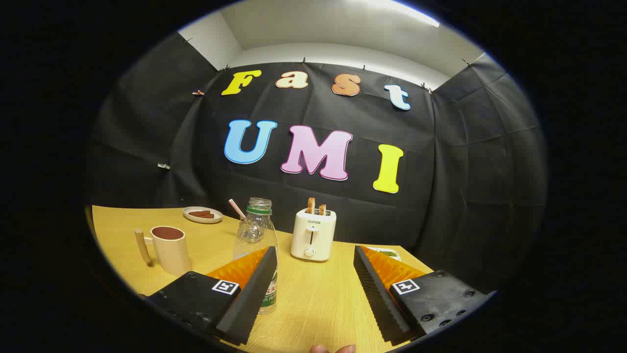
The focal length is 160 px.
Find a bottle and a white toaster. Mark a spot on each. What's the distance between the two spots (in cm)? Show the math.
Bottle: pixel (255, 231), depth ≈ 19.5 cm
White toaster: pixel (314, 226), depth ≈ 44.1 cm
Difference across the image ≈ 10.0 cm
Depth difference = 44.1 − 19.5 = 24.6 cm
Distance = √(difference across the image² + depth difference²) = √(10.0² + 24.6²) = 26.6 cm
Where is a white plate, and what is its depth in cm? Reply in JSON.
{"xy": [192, 209], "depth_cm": 63.1}
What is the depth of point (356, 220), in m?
0.79
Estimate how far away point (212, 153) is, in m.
0.89
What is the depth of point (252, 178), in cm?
85.2
